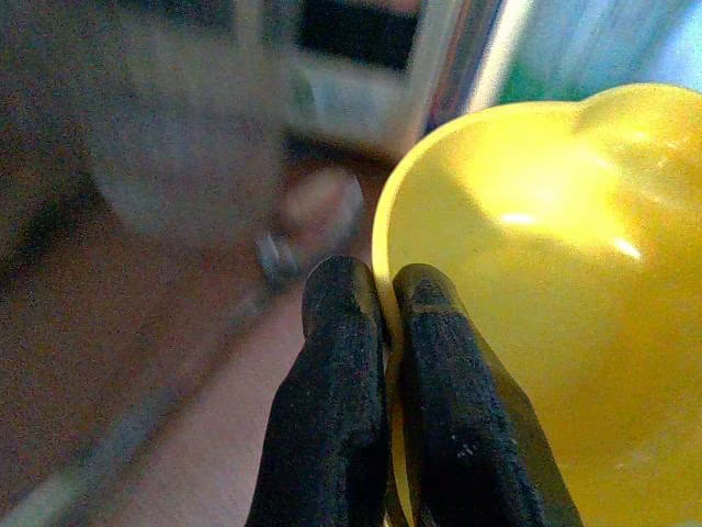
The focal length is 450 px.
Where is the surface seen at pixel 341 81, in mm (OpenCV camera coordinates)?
(-6, -91, 221)

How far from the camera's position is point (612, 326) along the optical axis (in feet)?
0.471

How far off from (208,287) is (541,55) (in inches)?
7.18

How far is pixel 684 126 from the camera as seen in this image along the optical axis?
141 millimetres

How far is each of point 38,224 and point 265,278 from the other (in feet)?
0.302

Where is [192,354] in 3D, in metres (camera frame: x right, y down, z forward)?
(-0.062, 0.035, 0.173)

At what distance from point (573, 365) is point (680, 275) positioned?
0.154 ft

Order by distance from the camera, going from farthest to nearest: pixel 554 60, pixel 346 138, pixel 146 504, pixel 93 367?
pixel 346 138
pixel 554 60
pixel 93 367
pixel 146 504

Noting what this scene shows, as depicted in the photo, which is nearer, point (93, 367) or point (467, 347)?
point (467, 347)

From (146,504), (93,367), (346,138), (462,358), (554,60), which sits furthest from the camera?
(346,138)

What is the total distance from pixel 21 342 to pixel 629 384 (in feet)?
0.693

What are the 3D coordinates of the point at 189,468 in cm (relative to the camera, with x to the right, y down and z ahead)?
(-5.3, 6.6, 14.4)

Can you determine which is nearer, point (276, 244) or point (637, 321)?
point (637, 321)

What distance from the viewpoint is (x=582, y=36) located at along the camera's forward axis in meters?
0.189

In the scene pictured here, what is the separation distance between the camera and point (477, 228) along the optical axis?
150mm

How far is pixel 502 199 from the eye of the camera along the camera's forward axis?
0.503ft

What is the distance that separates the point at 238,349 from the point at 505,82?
17.3 cm

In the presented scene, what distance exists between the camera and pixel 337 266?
3.45 inches

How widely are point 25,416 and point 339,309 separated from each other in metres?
0.137

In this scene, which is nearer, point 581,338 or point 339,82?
point 581,338

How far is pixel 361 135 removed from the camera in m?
0.240

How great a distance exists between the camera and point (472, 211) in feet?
0.486

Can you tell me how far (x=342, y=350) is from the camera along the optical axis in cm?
6.5
